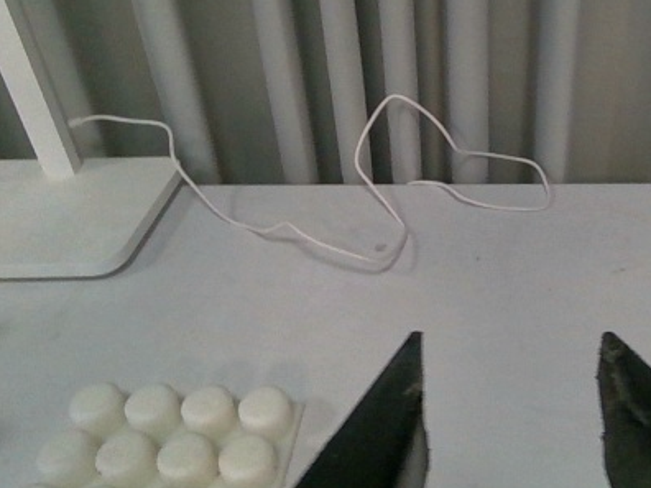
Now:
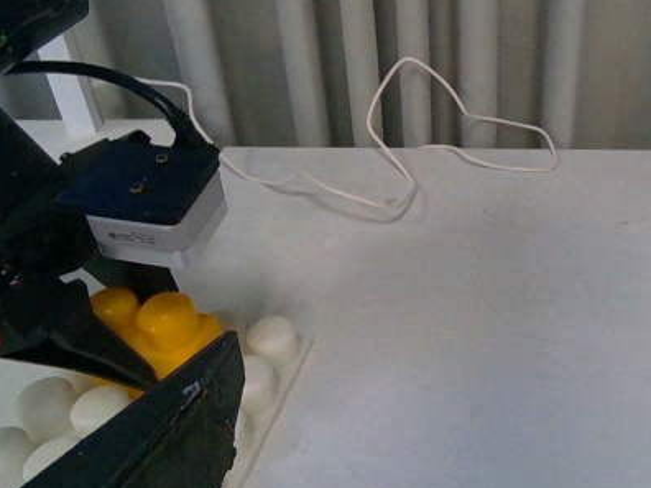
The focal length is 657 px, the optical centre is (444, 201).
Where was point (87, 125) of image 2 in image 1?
[65, 166]
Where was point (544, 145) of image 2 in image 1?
[537, 179]
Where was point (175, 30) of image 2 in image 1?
[153, 67]
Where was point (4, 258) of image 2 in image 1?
moved
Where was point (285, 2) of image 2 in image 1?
[267, 37]
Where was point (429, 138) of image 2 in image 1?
[420, 172]
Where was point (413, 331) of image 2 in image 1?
hidden
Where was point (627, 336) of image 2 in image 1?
hidden
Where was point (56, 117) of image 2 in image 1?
[32, 157]
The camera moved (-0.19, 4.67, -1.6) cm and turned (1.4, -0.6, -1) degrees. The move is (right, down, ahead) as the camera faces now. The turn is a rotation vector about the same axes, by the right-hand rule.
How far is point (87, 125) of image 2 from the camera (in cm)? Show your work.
Same point in image 1: (65, 166)
Lens distortion: small
Without the rotation = (65, 166) rotated by (-1.4, 0.6, 1) degrees = (75, 176)
Shift in y = 176 - 125 = 51 px
Pixels from centre = 176 - 201 = -25 px
Depth = (focal length * move down - pixels from centre * move ahead) / shift = (657 * 4.67 - (-25) * (-1.6)) / 51 = (3068.19 - 40) / 51 = 3028.19 / 51 = 59.4 cm
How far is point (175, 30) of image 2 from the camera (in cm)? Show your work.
Same point in image 1: (153, 67)
Lens distortion: small
Without the rotation = (153, 67) rotated by (-1.4, 0.6, 1) degrees = (165, 79)
Shift in y = 79 - 30 = 49 px
Pixels from centre = 79 - 201 = -122 px
Depth = (focal length * move down - pixels from centre * move ahead) / shift = (657 * 4.67 - (-122) * (-1.6)) / 49 = (3068.19 - 195.2) / 49 = 2872.99 / 49 = 58.6 cm
